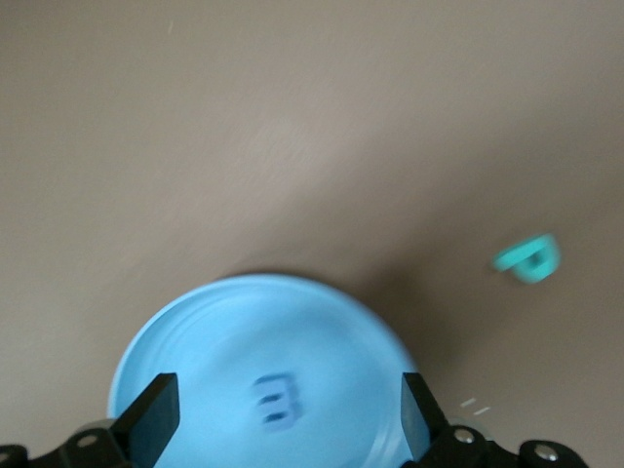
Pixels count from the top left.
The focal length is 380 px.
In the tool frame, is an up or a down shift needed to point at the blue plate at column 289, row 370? down
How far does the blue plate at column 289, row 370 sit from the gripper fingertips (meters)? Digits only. 0.086
